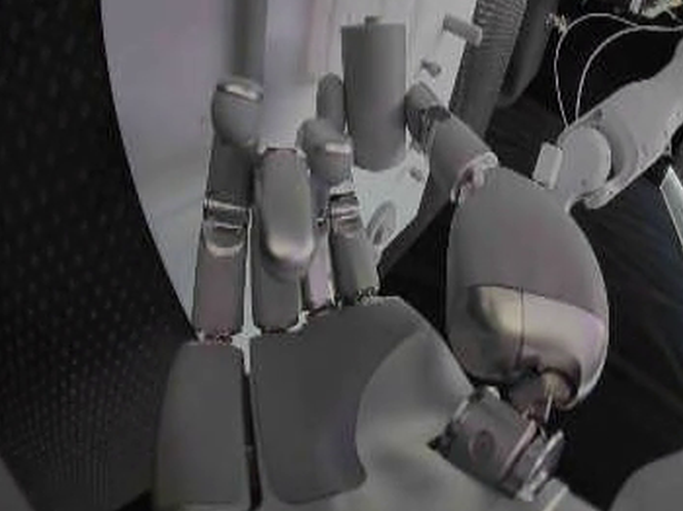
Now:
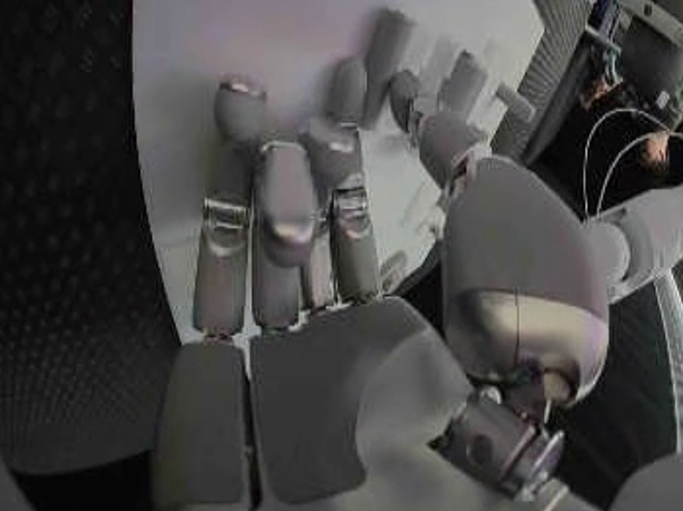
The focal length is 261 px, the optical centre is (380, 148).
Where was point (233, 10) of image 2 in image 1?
[183, 8]
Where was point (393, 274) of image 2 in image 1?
[381, 228]
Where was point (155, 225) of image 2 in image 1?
[151, 199]
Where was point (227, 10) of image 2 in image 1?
[179, 9]
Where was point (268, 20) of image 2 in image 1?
[211, 8]
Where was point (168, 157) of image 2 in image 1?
[154, 135]
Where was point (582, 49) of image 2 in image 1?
out of view
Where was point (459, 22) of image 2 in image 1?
out of view
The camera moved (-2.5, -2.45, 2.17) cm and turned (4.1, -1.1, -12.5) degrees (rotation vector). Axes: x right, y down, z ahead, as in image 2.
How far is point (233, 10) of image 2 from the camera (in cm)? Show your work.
Same point in image 1: (183, 8)
Lens distortion: too large to triangulate
Depth by eye ≈ 7.5 cm
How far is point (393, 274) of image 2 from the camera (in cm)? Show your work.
Same point in image 1: (381, 228)
Lens distortion: too large to triangulate
Depth by eye ≈ 31.3 cm
